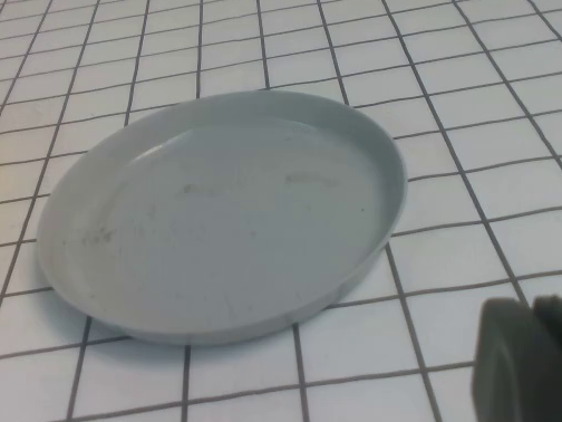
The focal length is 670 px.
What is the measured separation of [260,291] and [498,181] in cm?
13.9

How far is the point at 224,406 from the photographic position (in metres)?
0.271

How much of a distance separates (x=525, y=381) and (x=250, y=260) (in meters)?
0.248

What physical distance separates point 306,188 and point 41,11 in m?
0.388

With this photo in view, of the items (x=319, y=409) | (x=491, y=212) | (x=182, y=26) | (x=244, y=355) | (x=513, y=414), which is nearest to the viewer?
(x=513, y=414)

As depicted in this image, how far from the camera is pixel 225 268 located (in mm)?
329

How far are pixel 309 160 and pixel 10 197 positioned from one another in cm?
18.1

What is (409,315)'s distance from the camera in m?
0.293

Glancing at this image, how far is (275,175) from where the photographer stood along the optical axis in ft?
1.247

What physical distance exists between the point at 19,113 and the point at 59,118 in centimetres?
3.6

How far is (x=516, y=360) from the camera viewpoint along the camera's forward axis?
93 millimetres

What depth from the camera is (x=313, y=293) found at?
1.009ft

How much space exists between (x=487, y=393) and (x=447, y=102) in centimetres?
34.9

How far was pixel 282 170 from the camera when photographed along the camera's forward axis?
0.383 metres

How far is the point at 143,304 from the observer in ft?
1.045

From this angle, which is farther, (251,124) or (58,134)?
(58,134)

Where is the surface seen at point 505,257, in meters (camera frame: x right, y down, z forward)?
(0.102, 0.021, 0.311)

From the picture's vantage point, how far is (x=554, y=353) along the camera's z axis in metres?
0.095

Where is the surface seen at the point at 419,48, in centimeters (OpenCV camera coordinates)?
(9.5, -11.2, 47.1)

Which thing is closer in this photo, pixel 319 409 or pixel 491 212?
pixel 319 409

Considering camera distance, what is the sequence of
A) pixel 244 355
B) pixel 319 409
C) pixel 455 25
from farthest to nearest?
pixel 455 25
pixel 244 355
pixel 319 409

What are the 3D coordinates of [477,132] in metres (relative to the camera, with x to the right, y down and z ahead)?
(0.112, -0.045, 0.388)

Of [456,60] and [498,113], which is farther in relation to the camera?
[456,60]
